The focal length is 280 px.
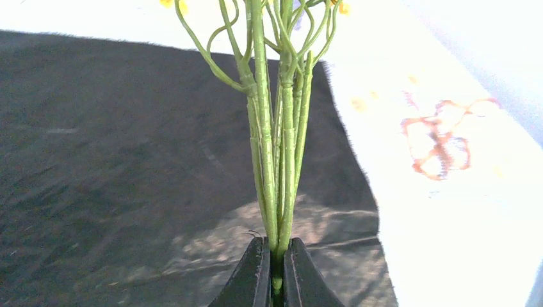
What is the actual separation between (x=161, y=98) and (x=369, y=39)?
1.206 ft

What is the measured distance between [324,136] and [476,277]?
0.249 m

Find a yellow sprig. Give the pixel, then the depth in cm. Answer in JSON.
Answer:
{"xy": [276, 153], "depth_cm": 8.7}

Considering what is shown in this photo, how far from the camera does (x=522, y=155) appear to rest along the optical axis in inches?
18.49

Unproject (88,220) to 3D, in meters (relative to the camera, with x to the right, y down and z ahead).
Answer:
(-0.152, 0.056, 0.226)

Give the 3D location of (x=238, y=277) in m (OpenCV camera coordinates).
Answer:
(-0.008, 0.029, 0.065)

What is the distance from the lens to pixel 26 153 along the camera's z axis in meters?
0.234

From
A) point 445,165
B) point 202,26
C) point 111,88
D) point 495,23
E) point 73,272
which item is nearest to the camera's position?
point 73,272

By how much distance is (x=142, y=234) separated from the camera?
23.4 cm

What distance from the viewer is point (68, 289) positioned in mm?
203

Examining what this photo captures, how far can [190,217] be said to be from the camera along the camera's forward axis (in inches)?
9.92

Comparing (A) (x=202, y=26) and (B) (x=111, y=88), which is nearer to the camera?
(B) (x=111, y=88)

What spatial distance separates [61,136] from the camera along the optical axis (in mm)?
248

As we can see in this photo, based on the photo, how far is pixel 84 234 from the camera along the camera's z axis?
0.221 metres

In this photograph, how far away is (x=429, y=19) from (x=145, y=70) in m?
0.604

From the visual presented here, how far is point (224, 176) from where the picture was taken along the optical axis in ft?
0.919

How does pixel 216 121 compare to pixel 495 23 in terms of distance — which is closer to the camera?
pixel 216 121

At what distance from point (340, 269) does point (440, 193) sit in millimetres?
195
